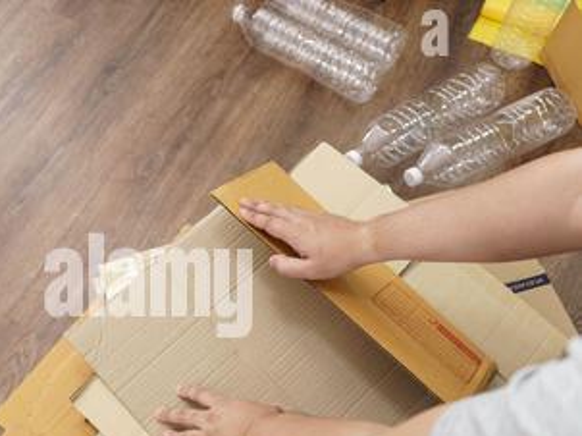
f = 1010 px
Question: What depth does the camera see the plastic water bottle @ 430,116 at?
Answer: 1.57 m

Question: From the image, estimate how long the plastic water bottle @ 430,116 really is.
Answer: 0.27 m

